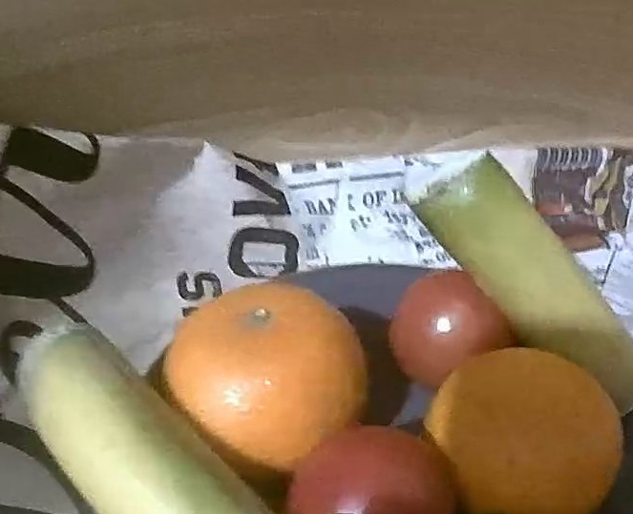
Give a pixel on the wooden back wall, and its distance along the optical axis in cm. (329, 6), 29.0 centimetres
Estimate depth: pixel (411, 373). (Unit: cm) It's about 21.6 centimetres away.
Depth of pixel (495, 490) from the viewer in cm? Somewhere near 14.5 centimetres.
